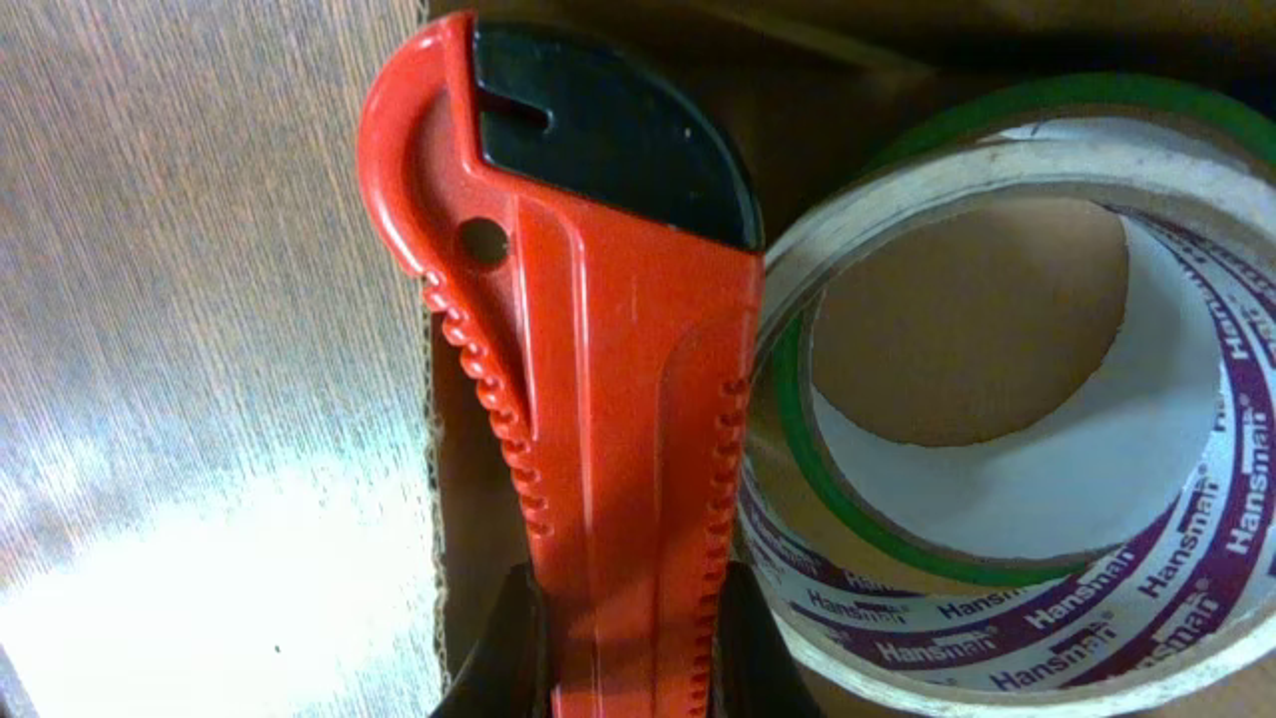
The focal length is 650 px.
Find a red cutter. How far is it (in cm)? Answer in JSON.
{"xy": [525, 132], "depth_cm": 6.4}
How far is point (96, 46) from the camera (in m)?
0.166
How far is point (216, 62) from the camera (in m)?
0.163
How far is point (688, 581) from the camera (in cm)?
7.8
